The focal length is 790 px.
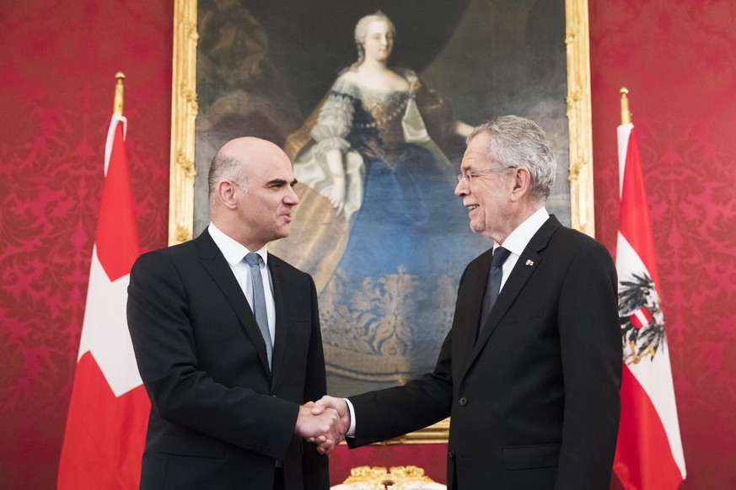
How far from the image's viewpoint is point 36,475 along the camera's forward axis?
436 cm

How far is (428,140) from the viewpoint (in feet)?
15.4

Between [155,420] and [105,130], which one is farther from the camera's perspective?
[105,130]

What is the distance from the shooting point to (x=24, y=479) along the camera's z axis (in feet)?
14.3

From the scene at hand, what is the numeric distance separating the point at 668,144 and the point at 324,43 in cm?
218

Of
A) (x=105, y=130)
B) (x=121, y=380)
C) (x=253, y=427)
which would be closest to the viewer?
(x=253, y=427)

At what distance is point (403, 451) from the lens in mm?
4555

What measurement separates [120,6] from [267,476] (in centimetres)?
342

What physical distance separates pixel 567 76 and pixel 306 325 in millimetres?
2788

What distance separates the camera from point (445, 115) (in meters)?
4.71

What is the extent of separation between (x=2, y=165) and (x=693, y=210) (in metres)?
4.08

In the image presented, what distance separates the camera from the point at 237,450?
246 centimetres

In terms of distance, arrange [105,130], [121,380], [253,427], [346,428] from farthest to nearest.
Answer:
[105,130], [121,380], [346,428], [253,427]

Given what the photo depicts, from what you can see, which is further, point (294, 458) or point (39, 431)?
point (39, 431)

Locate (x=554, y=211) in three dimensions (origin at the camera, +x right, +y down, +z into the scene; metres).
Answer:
(1.09, -0.19, 4.63)

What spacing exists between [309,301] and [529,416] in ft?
2.96

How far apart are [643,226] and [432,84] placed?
1.47 metres

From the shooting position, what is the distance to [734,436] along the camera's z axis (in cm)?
459

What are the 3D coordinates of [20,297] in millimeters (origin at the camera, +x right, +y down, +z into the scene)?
(-1964, 298, 4477)

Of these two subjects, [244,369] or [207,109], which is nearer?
[244,369]

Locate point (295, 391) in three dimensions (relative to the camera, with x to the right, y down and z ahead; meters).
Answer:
(-0.24, 0.49, 2.66)

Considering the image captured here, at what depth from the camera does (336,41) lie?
4754mm

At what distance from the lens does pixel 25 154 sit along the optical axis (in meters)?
4.60
